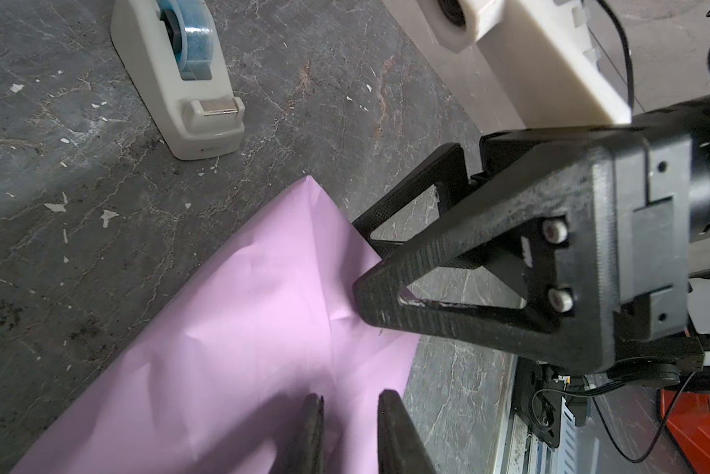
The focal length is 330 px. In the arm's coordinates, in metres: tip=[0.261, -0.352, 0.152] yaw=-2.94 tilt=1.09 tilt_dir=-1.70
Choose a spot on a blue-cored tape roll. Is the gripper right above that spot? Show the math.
Blue-cored tape roll: at (183, 11)
Spot straight below the gripper: (336, 418)
Offset right in the picture ≈ -0.083 m
Offset up in the picture ≈ 0.217 m
Picture right, in the arm's axes = (cos(yaw), sin(yaw)) = (cos(-2.94), sin(-2.94)) = (-0.980, -0.200)
Picture up, in the arm's axes = (-sin(yaw), cos(yaw)) = (0.200, -0.980)
Move = offset right × picture right + offset up × picture up = -0.083 × (-0.980, -0.200) + 0.217 × (0.200, -0.980) = (0.125, -0.196) m
Target = tip + move = (0.261, -0.352) + (0.125, -0.196) = (0.386, -0.548) m
Length of the move = √(0.125² + (-0.196)²) = 0.232 m
Lined up (within 0.02 m)? 0.232 ≥ 0.02, so no
